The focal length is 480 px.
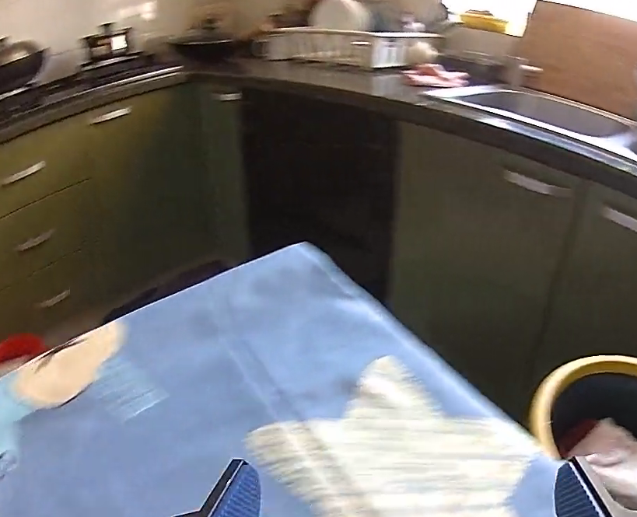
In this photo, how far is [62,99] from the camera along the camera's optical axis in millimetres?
1271

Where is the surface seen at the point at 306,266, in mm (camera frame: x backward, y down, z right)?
(-488, 8, -13)

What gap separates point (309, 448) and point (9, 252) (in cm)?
135.8

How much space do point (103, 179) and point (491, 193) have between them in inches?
46.10

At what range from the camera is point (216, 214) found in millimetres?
1724

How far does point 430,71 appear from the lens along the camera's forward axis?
1.10 meters

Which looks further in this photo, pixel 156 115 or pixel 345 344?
pixel 156 115

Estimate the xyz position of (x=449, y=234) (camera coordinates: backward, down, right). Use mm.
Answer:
(-958, -53, 265)

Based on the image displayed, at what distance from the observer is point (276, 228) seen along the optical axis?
144.5 cm

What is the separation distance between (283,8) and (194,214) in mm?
848

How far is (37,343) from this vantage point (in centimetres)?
124.7

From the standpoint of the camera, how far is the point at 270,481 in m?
0.29

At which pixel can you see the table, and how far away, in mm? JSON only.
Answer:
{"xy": [220, 333], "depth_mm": 420}

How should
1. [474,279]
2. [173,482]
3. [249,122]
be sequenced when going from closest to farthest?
1. [173,482]
2. [474,279]
3. [249,122]

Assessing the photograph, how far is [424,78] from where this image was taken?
1.08 m

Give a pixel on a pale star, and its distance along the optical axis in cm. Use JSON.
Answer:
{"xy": [407, 497], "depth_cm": 27.9}

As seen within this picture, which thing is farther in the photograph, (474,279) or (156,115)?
(156,115)

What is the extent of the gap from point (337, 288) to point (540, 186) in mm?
471

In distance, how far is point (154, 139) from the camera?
1494mm
